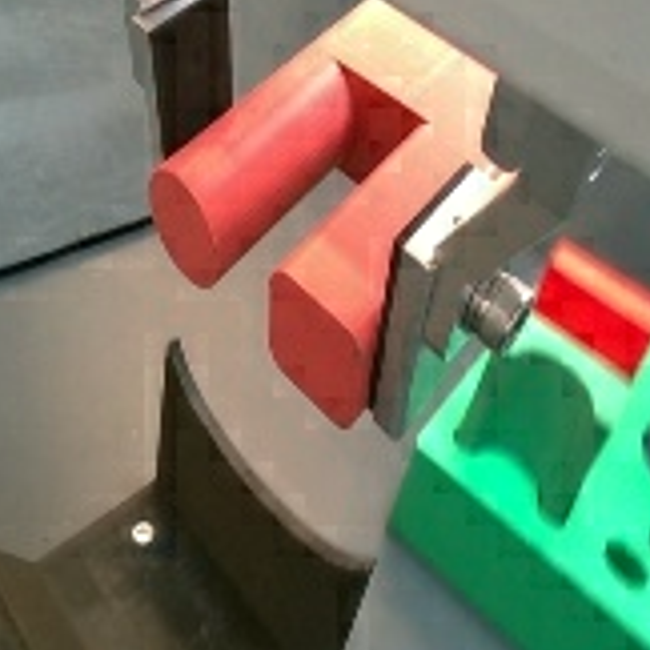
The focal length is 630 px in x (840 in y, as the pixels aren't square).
Input: Pixel (54, 335): more than 0.2 m from the lens or not?
Output: yes
Input: More than 0.08 m between the camera and pixel (194, 230)?
Output: yes
Input: Estimate depth: pixel (38, 439). Report lengths in m. Digits only.
Output: 0.322
Input: Depth of pixel (335, 58) from the viewer? Report lengths in m. Digits only.
Output: 0.169
Input: Report the depth value at pixel (238, 66). Report lengths in m. Digits only.
Output: 0.565
Input: Find the depth of pixel (515, 435). Report lengths in m. Digits only.
Output: 0.331
